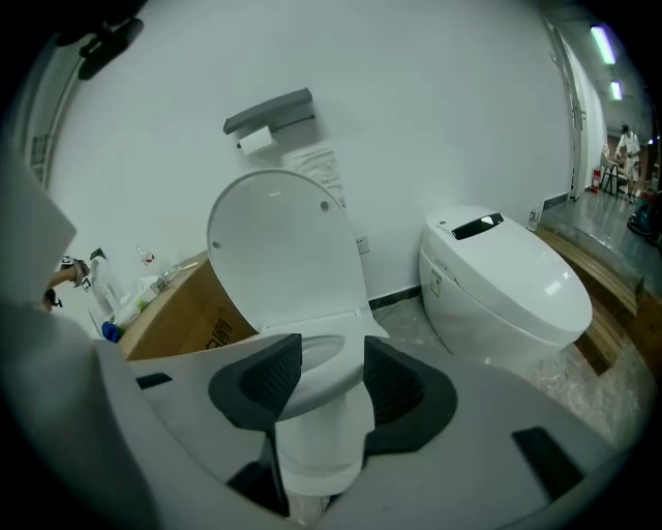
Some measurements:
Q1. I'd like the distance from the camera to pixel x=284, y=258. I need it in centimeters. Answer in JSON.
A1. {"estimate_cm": 34}

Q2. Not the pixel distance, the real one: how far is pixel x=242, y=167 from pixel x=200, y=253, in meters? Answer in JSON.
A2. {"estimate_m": 0.47}

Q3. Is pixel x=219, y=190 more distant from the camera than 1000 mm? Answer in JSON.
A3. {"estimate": false}

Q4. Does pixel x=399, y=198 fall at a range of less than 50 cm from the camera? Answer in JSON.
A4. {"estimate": false}

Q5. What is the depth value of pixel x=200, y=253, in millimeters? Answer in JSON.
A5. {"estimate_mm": 631}

